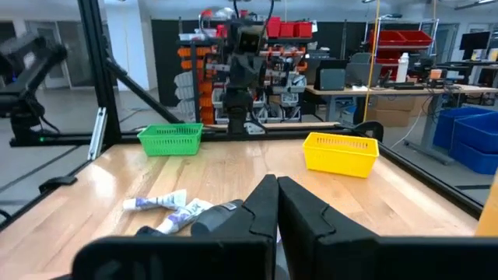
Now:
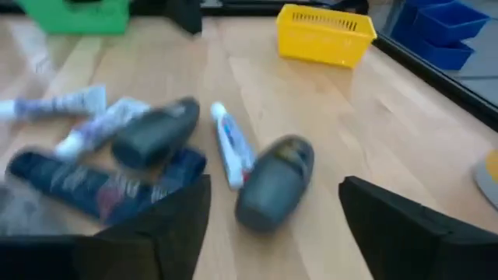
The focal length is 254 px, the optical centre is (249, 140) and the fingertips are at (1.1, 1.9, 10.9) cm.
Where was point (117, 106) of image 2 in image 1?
[192, 204]
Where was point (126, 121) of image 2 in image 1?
[198, 214]
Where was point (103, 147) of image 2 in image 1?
[183, 229]
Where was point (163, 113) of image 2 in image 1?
[223, 207]
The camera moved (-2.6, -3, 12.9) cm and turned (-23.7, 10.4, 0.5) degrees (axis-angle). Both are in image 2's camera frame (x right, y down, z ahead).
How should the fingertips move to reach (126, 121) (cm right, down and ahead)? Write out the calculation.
Match in image 1: (198, 214)
Lens distortion: small
Corrected for the turn = (198, 214) rotated by (23.7, -10.4, -0.5) degrees = (150, 108)
Parallax in x = 150 - 126 = 24 px
Pixels from centre = 150 - 249 = -99 px
Depth = (focal length * move right - pixels from centre * move ahead) / parallax = (254 * (-2.6) - (-99) * 12.9) / 24 = (-660.4 - (-1277.1)) / 24 = 616.7 / 24 = 25.7 cm
Right of the camera = (x - centre x) * depth / focal length = (126 - 249) * 25.7 / 254 = -12.4 cm
Down from the camera = (y - centre y) * depth / focal length = (121 - 140) * 25.7 / 254 = -1.9 cm
Offset = (right, down, depth) - fingertips = (-12.4, -1.9, 25.7) - (1.1, 1.9, 10.9) = (-13.5, -3.8, 14.8) cm
Would closing now pinch that exact spot? no
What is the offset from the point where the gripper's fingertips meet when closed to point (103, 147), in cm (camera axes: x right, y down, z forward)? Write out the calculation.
Match in image 1: (183, 229)
Lens distortion: small
Corrected for the turn = (183, 229) rotated by (23.7, -10.4, -0.5) degrees = (136, 123)
Parallax in x = 136 - 103 = 33 px
Pixels from centre = 136 - 249 = -113 px
Depth = (focal length * move right - pixels from centre * move ahead) / parallax = (254 * (-2.6) - (-113) * 12.9) / 33 = (-660.4 - (-1457.7)) / 33 = 797.3 / 33 = 24.2 cm
Right of the camera = (x - centre x) * depth / focal length = (103 - 249) * 24.2 / 254 = -13.9 cm
Down from the camera = (y - centre y) * depth / focal length = (147 - 140) * 24.2 / 254 = 0.7 cm
Offset = (right, down, depth) - fingertips = (-13.9, 0.7, 24.2) - (1.1, 1.9, 10.9) = (-15.0, -1.2, 13.3) cm
Would closing now pinch that exact spot? no
